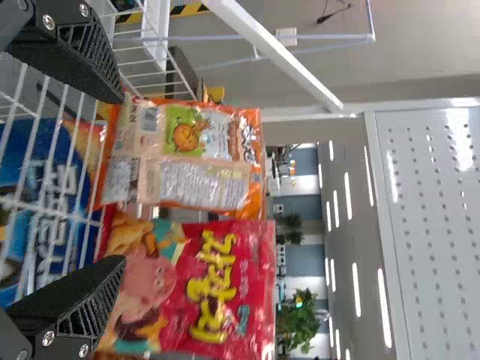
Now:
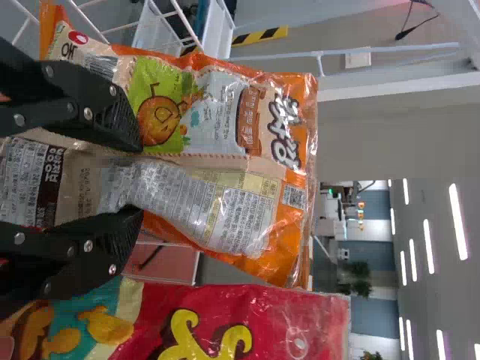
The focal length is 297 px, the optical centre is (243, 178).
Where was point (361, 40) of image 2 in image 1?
[289, 21]
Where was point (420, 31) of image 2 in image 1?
[337, 18]
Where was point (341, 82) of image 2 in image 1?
[270, 114]
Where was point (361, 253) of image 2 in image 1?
[294, 206]
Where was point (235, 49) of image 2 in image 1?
[174, 20]
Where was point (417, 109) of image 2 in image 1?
[332, 87]
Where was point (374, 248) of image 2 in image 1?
[305, 201]
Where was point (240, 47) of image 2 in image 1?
[179, 18]
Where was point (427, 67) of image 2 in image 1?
[311, 110]
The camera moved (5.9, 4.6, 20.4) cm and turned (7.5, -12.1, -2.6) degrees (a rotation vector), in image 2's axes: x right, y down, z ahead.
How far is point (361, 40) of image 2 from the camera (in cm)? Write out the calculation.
In image 1: (289, 21)
Lens distortion: small
Corrected for the turn = (289, 21) rotated by (-7.5, 12.1, 2.6) degrees = (358, 64)
Disparity in y = 64 − 40 = 24 px
Pixels from centre = 64 − 178 = -114 px
Depth = (focal length × move down − pixels from centre × move ahead) / disparity = (297 × 4.6 − (-114) × 20.4) / 24 = (1366.2 − (-2325.6)) / 24 = 3691.8 / 24 = 153.8 cm
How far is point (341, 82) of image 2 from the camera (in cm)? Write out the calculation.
In image 1: (270, 114)
Lens distortion: small
Corrected for the turn = (270, 114) rotated by (-7.5, 12.1, 2.6) degrees = (336, 155)
Disparity in y = 155 − 82 = 73 px
Pixels from centre = 155 − 178 = -23 px
Depth = (focal length × move down − pixels from centre × move ahead) / disparity = (297 × 4.6 − (-23) × 20.4) / 73 = (1366.2 − (-469.2)) / 73 = 1835.4 / 73 = 25.1 cm
